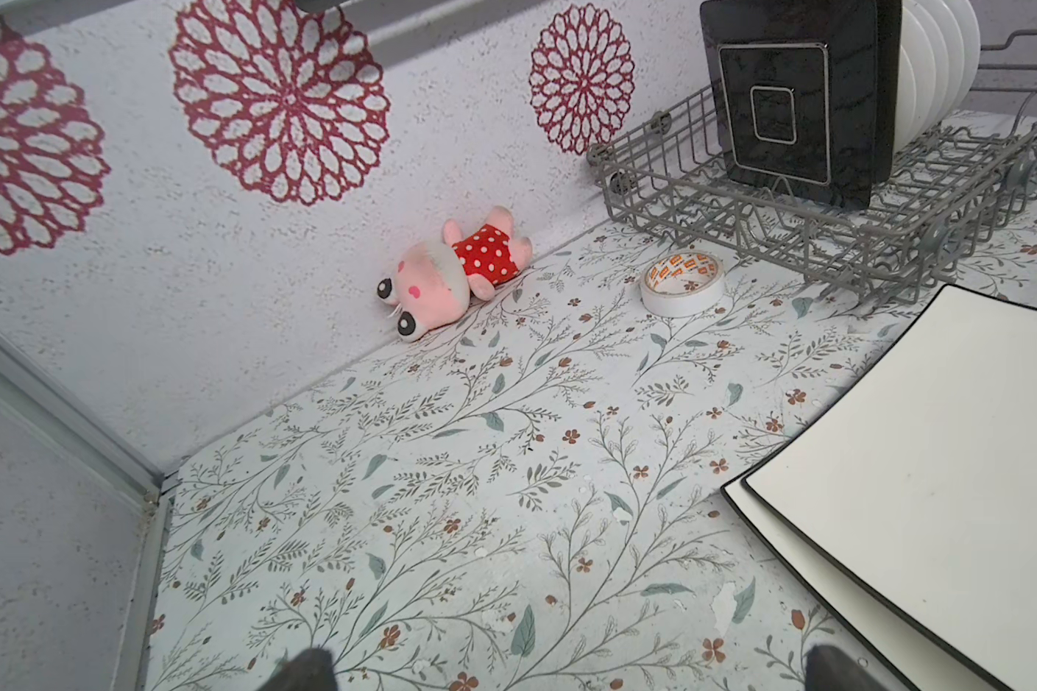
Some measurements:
The width of the tape roll is 3.6 inches.
The estimated depth of the tape roll from the camera is 21.6 inches.
